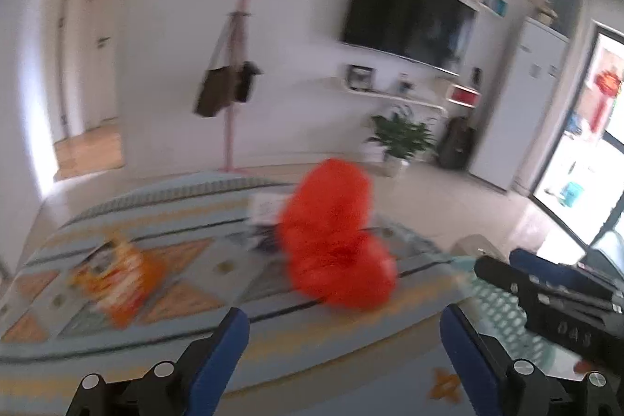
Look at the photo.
Width-wise, the crumpled red plastic bag comes in at three inches.
Along its longest axis, the crumpled red plastic bag measures five inches.
Of the crumpled red plastic bag and the patterned blue cloth, the one farther from the camera is the crumpled red plastic bag.
The distance of the crumpled red plastic bag at pixel x=335, y=239 from the orange snack packet at pixel x=114, y=274 is about nine inches.
Relative to the camera, the orange snack packet sits at a depth of eight inches.
